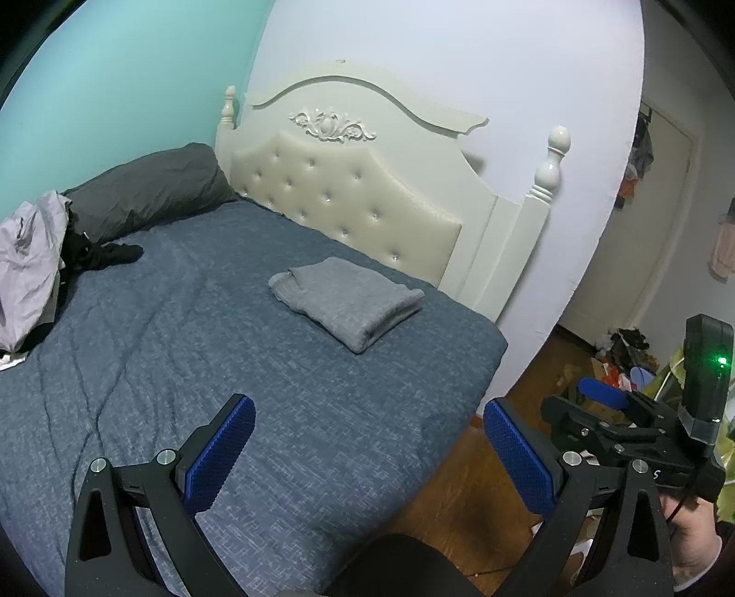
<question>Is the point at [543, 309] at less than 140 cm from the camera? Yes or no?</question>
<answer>yes</answer>
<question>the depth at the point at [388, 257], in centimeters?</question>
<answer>82.7</answer>
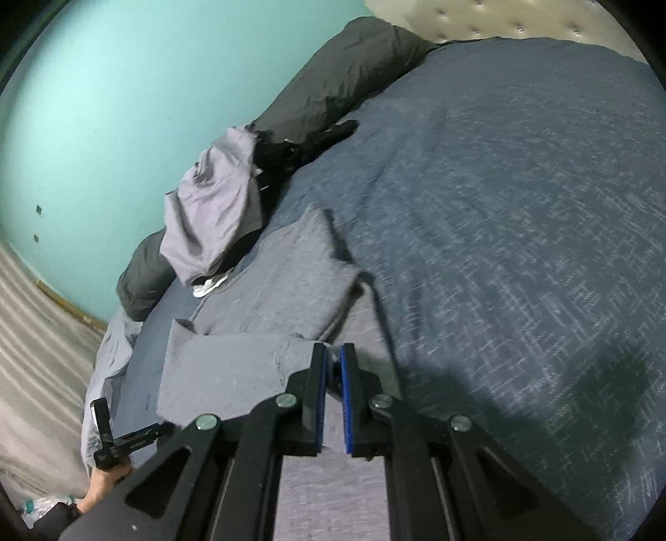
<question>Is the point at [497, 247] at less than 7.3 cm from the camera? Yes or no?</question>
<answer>no</answer>
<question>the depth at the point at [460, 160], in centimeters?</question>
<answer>26.4</answer>
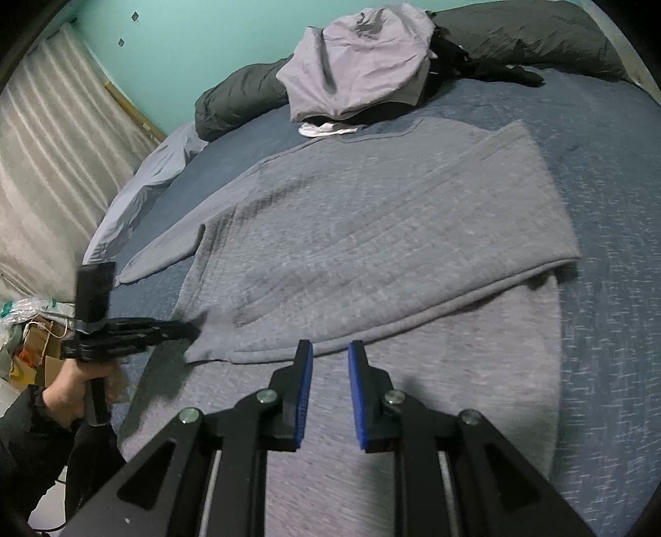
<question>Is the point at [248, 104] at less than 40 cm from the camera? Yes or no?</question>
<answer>no</answer>
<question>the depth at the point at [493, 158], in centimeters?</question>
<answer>21.6</answer>
